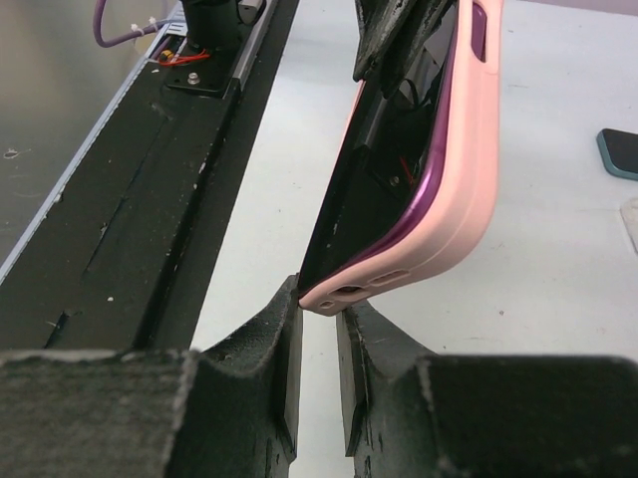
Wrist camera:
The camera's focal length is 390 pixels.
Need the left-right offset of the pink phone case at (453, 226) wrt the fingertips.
Right 0.027 m.

